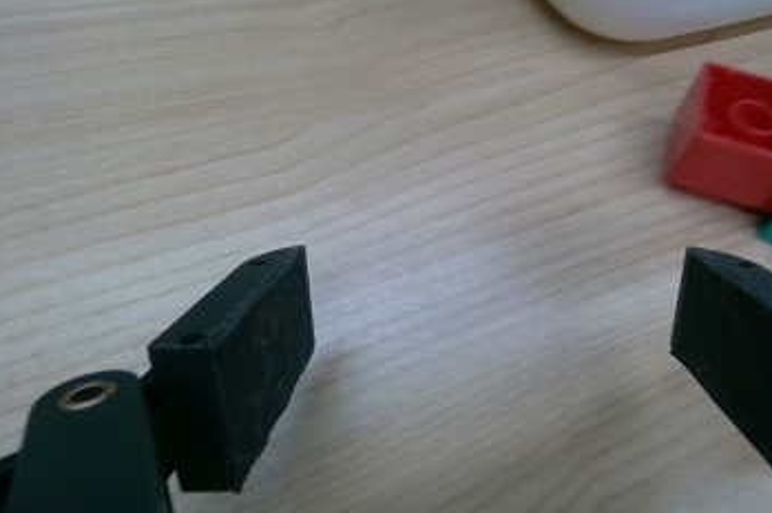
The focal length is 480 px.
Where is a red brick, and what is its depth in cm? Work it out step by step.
Position in the image: (744, 133)
Endpoints: (731, 205), (766, 77)
Apparent size = √((766 − 731)² + (205 − 77)²) = 133 px
Actual size ≈ 3.7 cm
Distance = focal length × actual size ÷ apparent size = 480 × 3.7 ÷ 133 = 13.4 cm
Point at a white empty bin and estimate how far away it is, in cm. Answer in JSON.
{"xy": [686, 9], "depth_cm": 15.4}
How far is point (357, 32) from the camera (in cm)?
16.9
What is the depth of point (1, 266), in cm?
11.5
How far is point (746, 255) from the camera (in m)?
0.131
